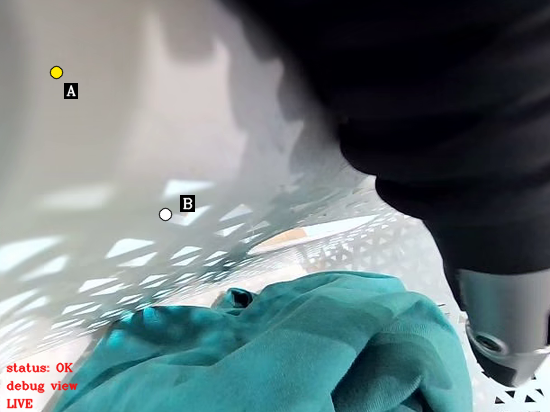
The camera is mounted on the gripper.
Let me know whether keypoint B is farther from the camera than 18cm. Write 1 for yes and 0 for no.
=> 0
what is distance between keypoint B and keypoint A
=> 4cm
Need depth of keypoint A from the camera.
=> 3cm
